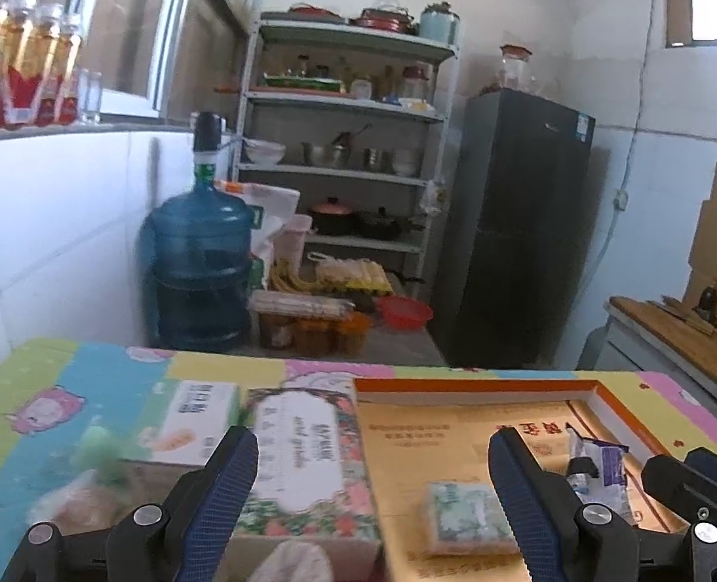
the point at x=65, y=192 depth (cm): 51.1
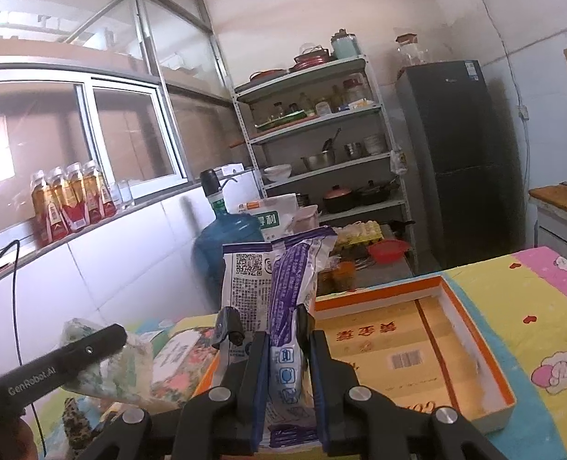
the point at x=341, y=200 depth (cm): 202.9
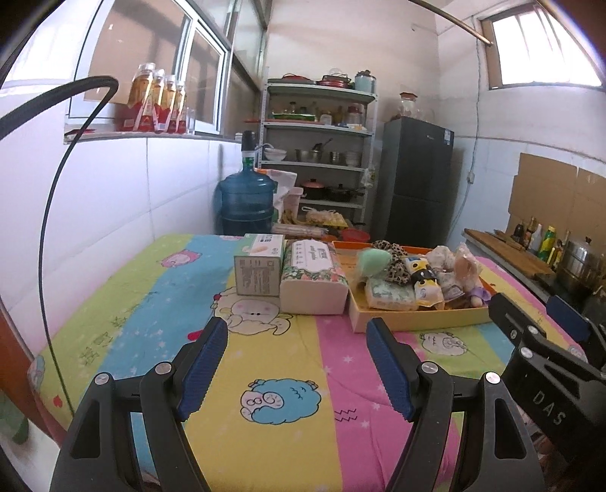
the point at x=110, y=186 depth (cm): 33.9
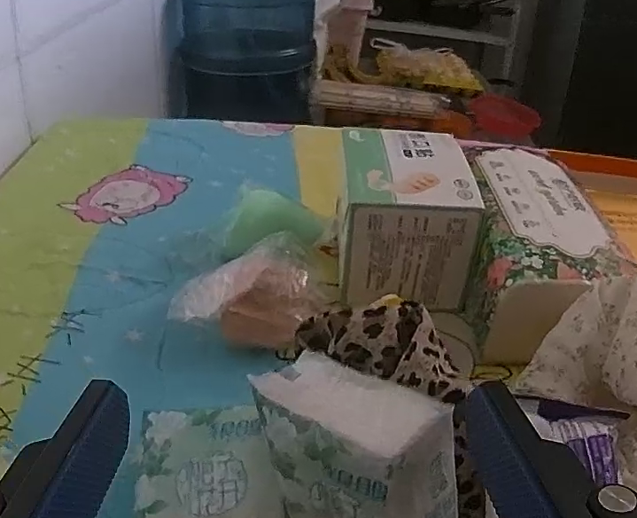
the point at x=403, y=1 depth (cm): 187.7
